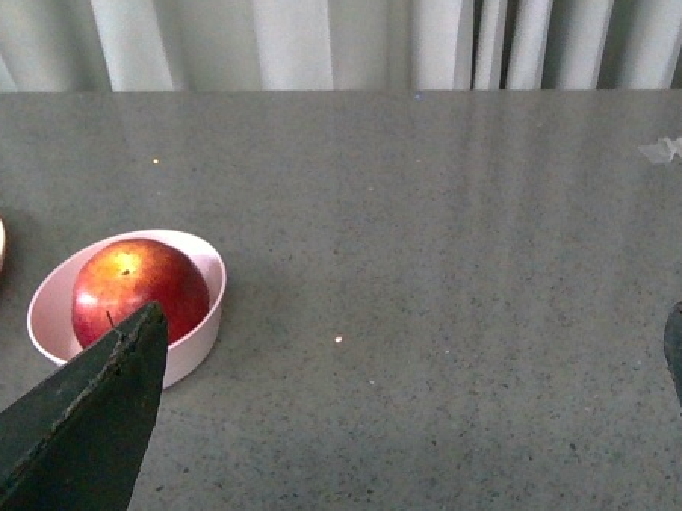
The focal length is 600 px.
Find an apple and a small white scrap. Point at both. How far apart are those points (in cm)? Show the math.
Apple: pixel (132, 274), depth ≈ 34.2 cm
Small white scrap: pixel (660, 153), depth ≈ 59.9 cm
Gap across the image ≈ 43.5 cm
Depth gap = 59.9 − 34.2 = 25.7 cm
Total distance = √(gap across the image² + depth gap²) = √(43.5² + 25.7²) = 50.5 cm
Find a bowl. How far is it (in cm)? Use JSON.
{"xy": [49, 316], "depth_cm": 37.6}
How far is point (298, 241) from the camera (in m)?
0.485
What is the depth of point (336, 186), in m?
0.551
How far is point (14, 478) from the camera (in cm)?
6.3
